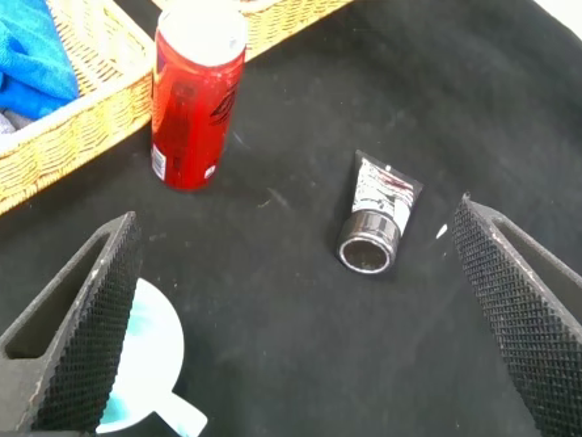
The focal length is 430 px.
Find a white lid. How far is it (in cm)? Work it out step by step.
Pixel: (202, 26)
Edges: (161, 33), (247, 33)
Size in the image = 247 - 161 = 86 px
Physical size: about 5.1 cm
Distance from the camera = focal length * physical size / size in the image = 430 * 5.1 / 86 = 25.5 cm
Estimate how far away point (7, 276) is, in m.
0.295
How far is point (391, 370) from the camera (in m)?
0.339
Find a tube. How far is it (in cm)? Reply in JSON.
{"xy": [389, 189], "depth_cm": 38.9}
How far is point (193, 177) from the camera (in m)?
0.349
